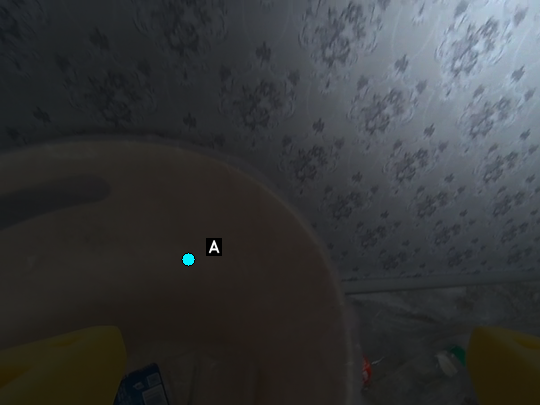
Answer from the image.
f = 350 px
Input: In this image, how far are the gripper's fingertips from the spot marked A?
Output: 0.232 metres
